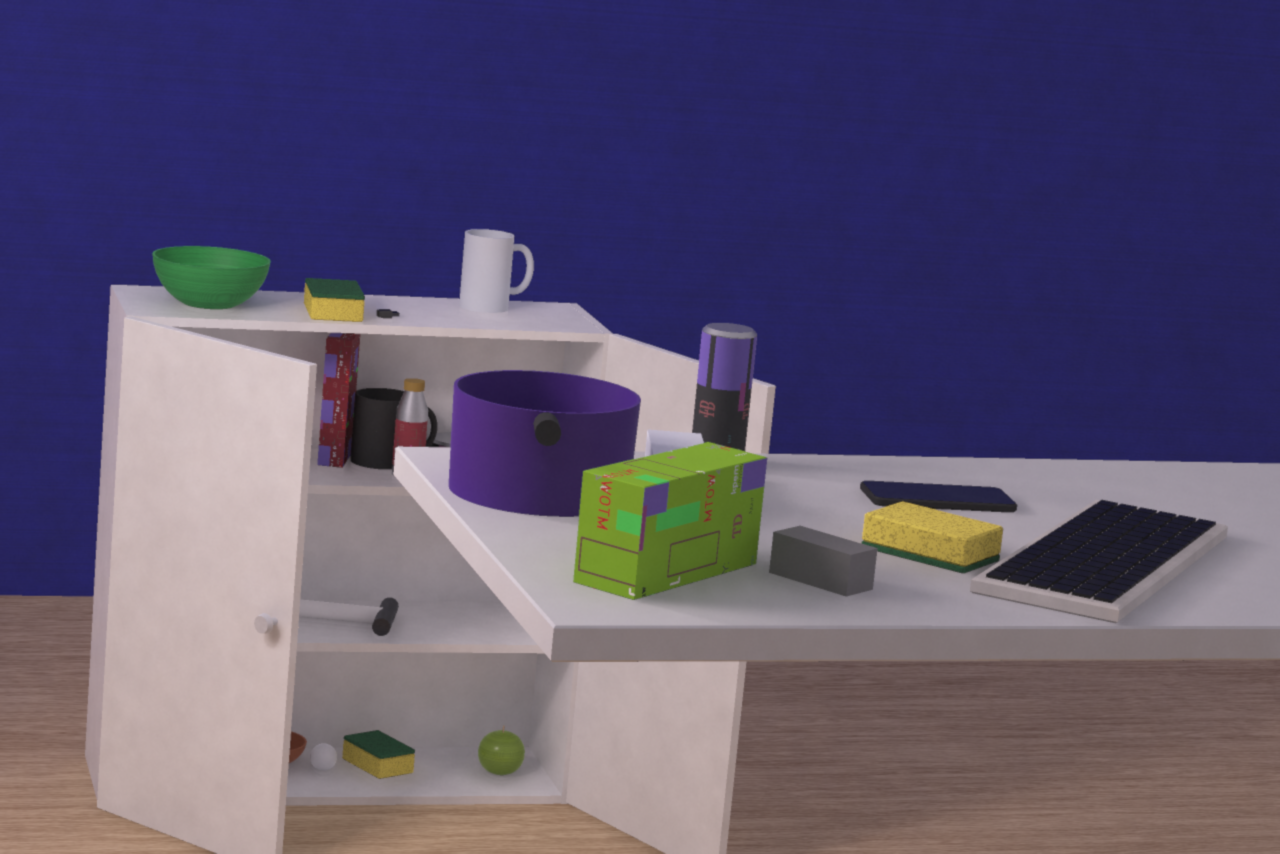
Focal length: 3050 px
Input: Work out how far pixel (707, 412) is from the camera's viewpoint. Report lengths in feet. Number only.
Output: 9.6
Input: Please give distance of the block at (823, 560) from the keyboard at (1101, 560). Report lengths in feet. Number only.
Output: 0.9
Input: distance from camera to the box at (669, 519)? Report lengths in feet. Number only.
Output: 8.2
